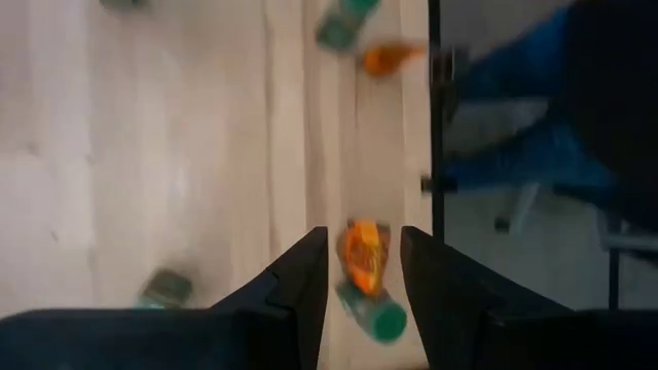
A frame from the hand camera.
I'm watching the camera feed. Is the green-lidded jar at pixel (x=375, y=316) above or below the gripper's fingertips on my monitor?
below
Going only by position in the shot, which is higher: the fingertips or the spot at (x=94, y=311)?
the fingertips
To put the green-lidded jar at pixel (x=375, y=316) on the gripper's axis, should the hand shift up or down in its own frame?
down
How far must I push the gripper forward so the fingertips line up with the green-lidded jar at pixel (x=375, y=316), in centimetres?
roughly 17.7 cm
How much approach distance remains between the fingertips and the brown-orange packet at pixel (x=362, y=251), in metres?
roughly 0.238 m
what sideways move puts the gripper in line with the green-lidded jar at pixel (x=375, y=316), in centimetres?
3.4 cm right
